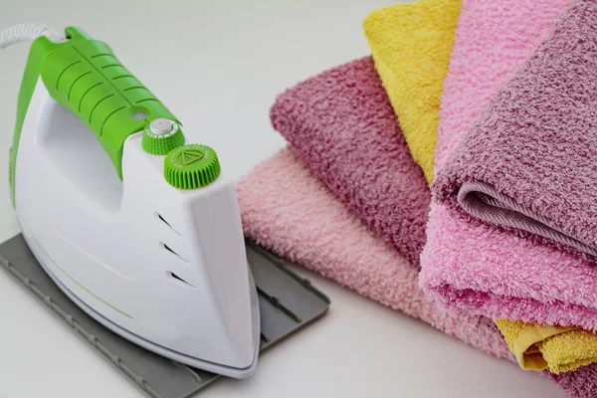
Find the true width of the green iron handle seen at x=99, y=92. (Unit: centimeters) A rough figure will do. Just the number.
5

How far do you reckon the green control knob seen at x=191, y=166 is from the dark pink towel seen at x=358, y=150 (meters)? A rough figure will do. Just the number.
0.20

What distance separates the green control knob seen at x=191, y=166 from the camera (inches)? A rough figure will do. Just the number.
40

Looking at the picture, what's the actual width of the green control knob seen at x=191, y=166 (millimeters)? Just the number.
40

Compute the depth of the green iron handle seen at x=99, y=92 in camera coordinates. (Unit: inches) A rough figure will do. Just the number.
42

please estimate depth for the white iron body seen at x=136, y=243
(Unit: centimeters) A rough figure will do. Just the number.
105

